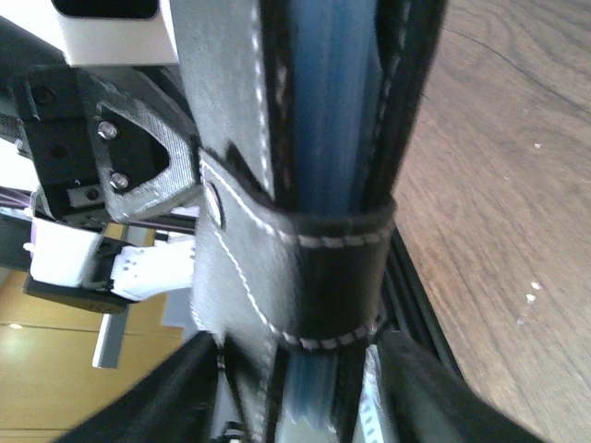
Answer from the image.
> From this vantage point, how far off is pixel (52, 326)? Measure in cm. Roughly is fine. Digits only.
326
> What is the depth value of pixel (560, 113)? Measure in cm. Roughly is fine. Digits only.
22
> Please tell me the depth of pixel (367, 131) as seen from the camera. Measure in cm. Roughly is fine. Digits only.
6
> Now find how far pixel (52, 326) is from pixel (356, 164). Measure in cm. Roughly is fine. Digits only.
400
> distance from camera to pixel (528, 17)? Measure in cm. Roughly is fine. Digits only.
26
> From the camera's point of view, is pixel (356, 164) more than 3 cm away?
Yep.
